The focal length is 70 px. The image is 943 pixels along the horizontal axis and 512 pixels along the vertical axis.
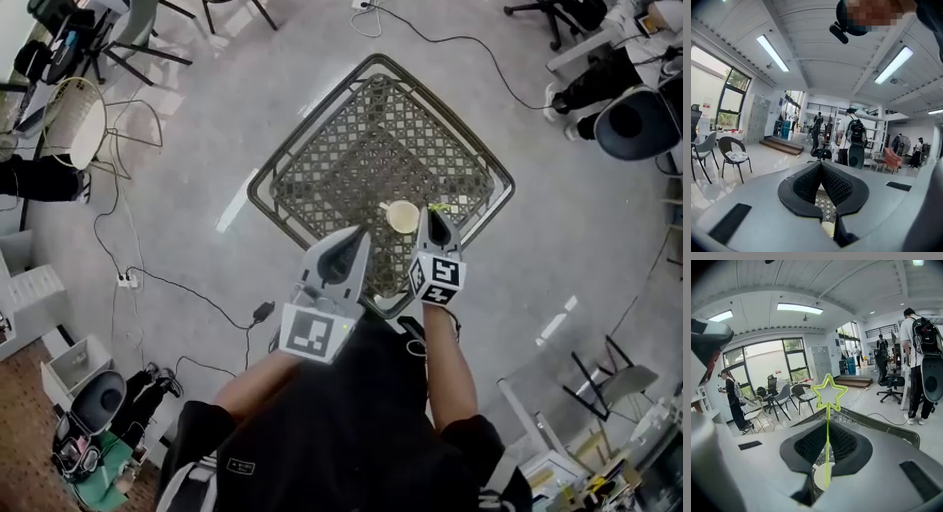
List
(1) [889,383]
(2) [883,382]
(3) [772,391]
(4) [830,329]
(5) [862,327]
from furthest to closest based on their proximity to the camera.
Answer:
1. (5) [862,327]
2. (4) [830,329]
3. (3) [772,391]
4. (2) [883,382]
5. (1) [889,383]

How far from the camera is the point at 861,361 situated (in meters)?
4.35

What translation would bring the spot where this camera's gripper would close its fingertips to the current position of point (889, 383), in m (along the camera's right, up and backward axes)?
(1.375, 0.089, -0.906)

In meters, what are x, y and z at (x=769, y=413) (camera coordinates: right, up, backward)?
(-1.511, -0.860, -2.133)

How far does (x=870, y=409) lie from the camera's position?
1.20m

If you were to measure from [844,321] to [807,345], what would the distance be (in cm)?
197.8

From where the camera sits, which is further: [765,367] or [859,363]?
[859,363]

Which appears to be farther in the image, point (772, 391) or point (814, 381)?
point (814, 381)

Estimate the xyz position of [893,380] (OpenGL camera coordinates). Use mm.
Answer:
(1516, 110, -1003)

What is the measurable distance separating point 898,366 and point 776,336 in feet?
16.84

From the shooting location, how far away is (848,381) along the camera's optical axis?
2.86 m

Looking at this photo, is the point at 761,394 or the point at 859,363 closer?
the point at 761,394

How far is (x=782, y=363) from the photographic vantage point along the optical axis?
10.148ft

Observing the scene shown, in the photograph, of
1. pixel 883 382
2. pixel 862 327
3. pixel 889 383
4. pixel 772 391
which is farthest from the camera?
pixel 862 327

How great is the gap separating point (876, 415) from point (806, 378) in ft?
10.70

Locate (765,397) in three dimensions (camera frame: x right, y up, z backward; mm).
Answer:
(-1718, -361, -2261)

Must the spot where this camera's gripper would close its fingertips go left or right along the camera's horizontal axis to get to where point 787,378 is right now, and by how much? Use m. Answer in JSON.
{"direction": "left", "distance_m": 1.318}

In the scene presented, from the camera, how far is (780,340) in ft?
9.37

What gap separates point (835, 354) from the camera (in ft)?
12.42

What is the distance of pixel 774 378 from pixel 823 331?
10.693 ft

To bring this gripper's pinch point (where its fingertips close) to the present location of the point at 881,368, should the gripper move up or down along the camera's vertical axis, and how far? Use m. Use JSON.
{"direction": "up", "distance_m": 0.432}

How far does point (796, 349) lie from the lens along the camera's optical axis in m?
3.25

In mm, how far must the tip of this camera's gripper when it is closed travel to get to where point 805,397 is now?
1551

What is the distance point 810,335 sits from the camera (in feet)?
10.57

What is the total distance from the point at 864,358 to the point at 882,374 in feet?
14.44

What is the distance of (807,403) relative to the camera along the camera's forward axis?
2157 millimetres

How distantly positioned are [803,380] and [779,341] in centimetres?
208.3
